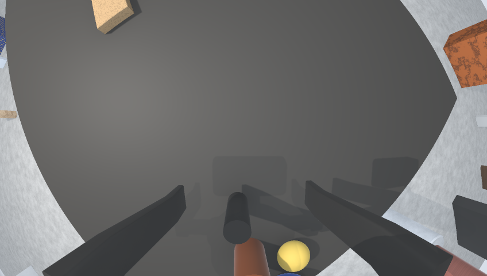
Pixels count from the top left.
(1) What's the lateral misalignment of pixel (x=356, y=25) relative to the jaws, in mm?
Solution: 157 mm to the right
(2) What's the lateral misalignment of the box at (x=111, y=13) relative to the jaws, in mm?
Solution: 176 mm to the left
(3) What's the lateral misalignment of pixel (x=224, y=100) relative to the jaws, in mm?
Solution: 21 mm to the left
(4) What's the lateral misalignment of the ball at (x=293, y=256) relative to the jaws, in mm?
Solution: 54 mm to the right
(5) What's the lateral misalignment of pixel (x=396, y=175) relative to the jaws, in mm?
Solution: 219 mm to the right
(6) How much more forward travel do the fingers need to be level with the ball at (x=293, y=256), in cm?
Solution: 3.0 cm
